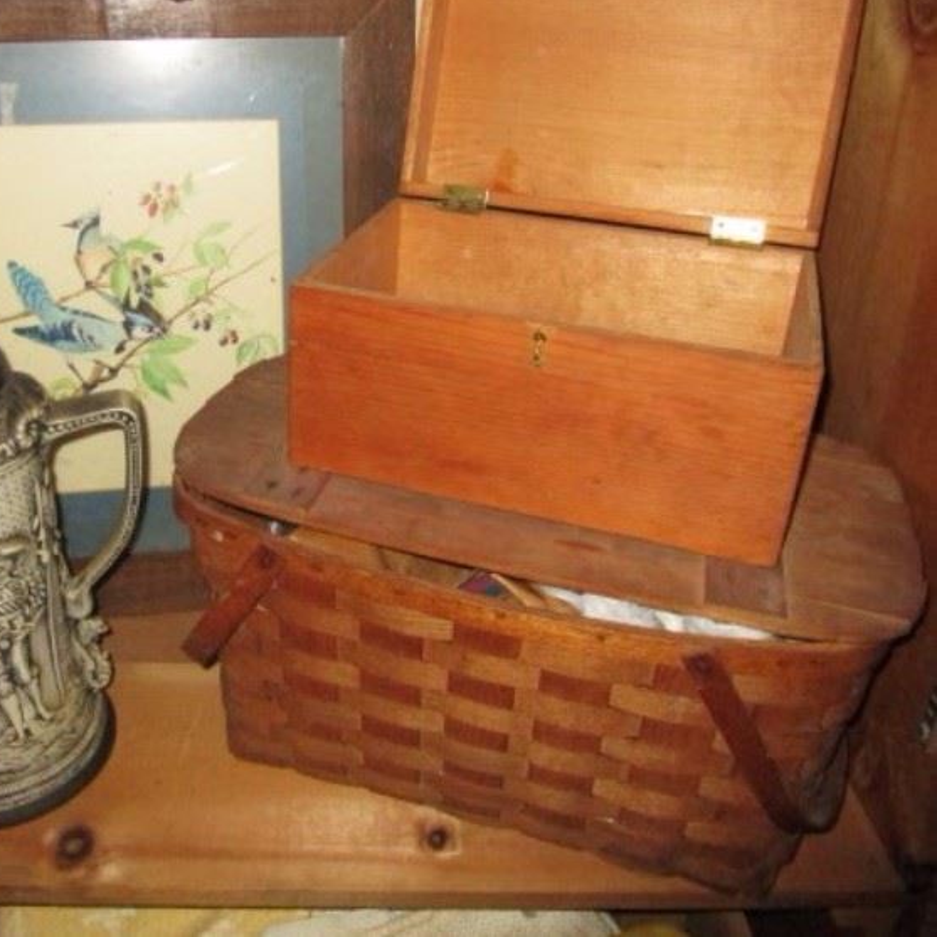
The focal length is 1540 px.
Query: How far does the camera sit from the open box lid at pixel (x=638, y=71)?
a: 59 cm
b: 177 cm
c: 102 cm
d: 306 cm
Result: c
Query: How far does the camera sit from the wooden box at pixel (x=596, y=232)?
a: 106 cm
b: 56 cm
Result: a
Query: How far does the camera sit from the woven picnic basket at pixel (x=518, y=698)?
a: 90 cm
b: 167 cm
c: 49 cm
Result: a
